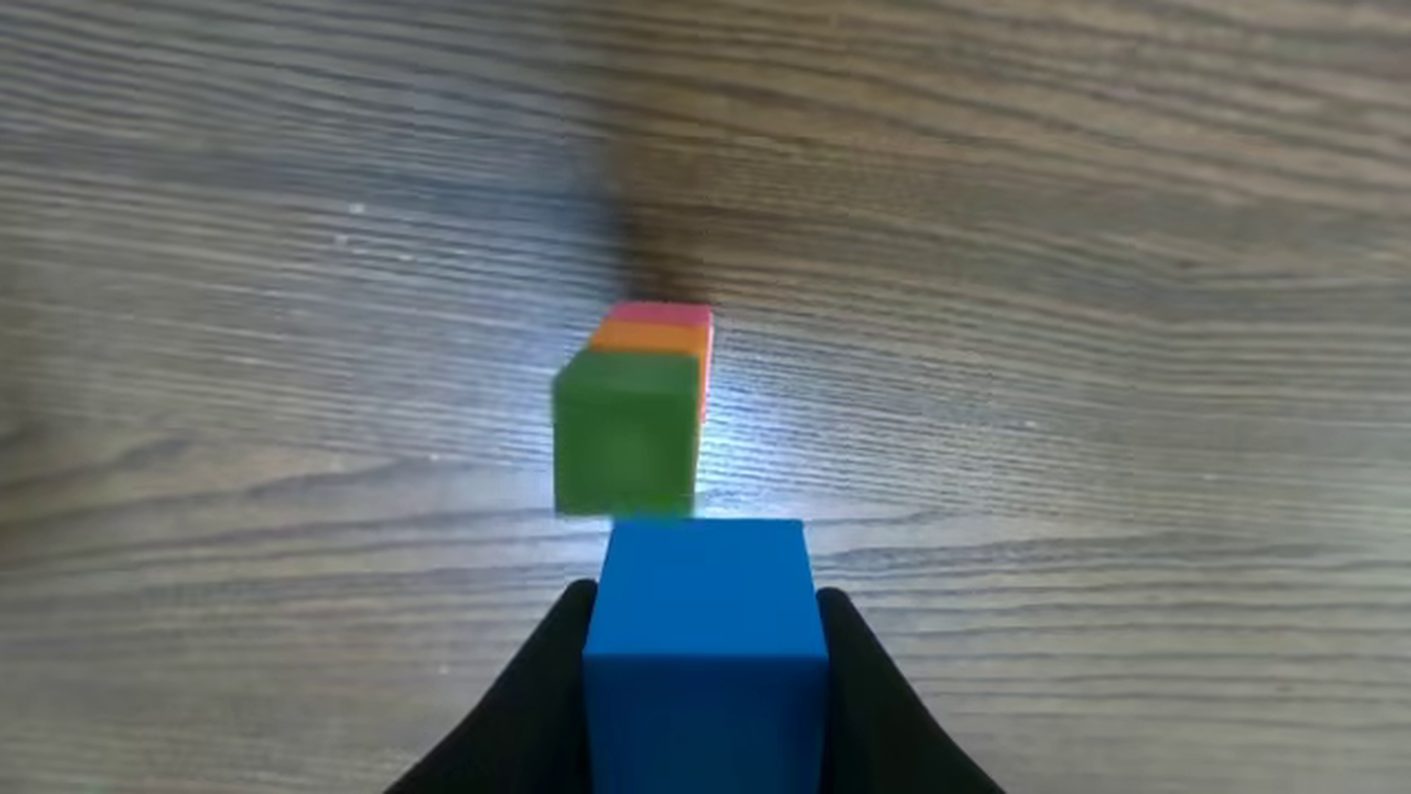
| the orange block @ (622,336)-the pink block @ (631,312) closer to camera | the orange block |
